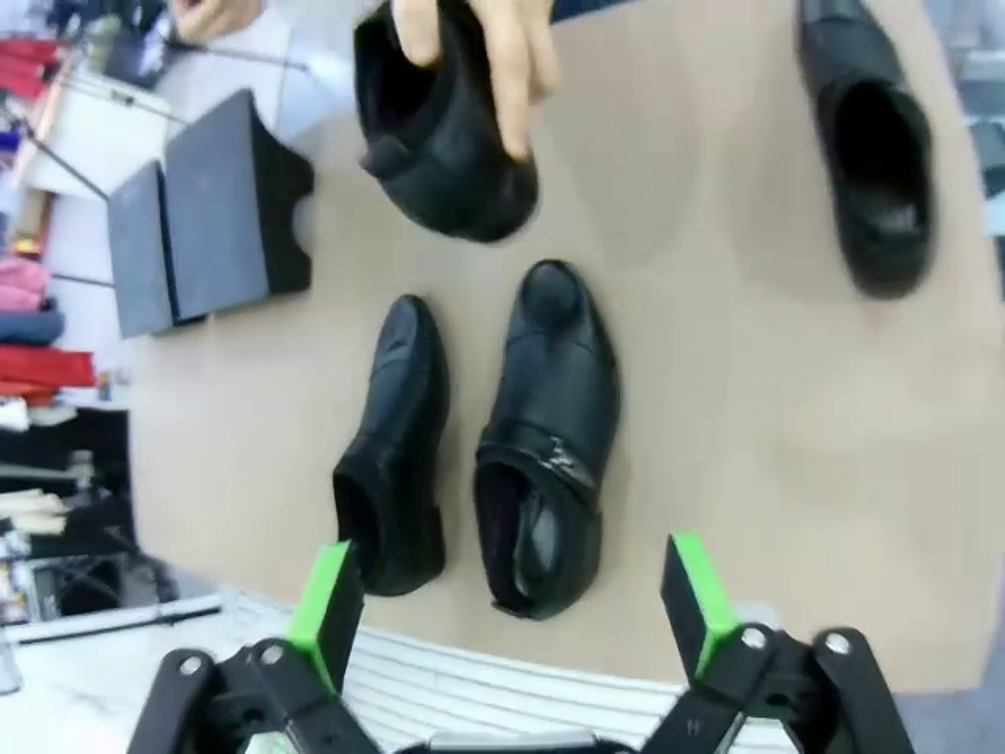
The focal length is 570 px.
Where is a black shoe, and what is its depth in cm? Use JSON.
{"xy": [550, 432], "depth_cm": 39.5}
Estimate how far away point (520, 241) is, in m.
0.486
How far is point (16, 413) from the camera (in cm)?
135.0
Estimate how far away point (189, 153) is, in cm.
61.1
